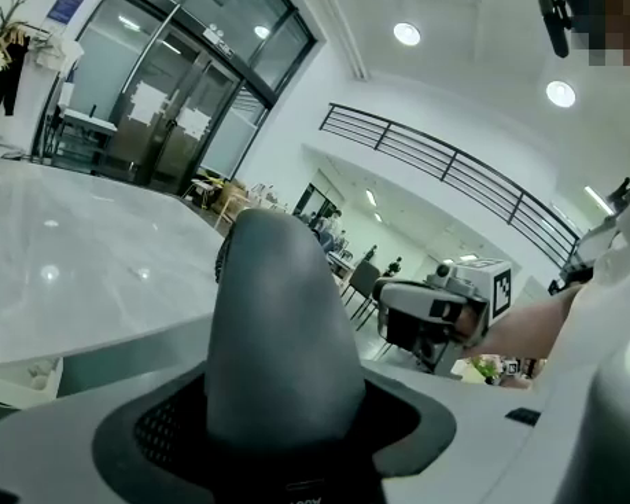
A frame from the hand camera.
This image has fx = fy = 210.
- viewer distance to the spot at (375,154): 4.12 meters
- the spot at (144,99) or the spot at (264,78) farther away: The spot at (264,78)
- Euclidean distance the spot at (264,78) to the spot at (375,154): 2.62 meters
